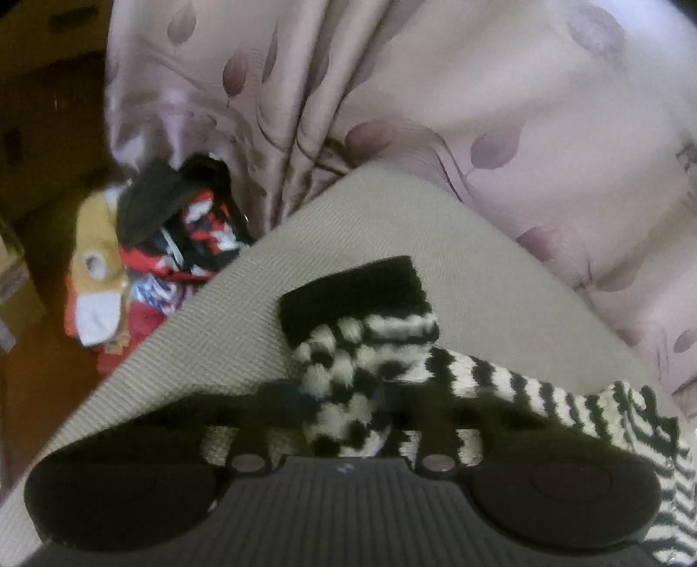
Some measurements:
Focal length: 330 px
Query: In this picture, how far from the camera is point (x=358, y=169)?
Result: 15.7 inches
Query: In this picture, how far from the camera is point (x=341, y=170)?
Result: 16.3 inches
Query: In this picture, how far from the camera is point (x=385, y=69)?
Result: 11.1 inches
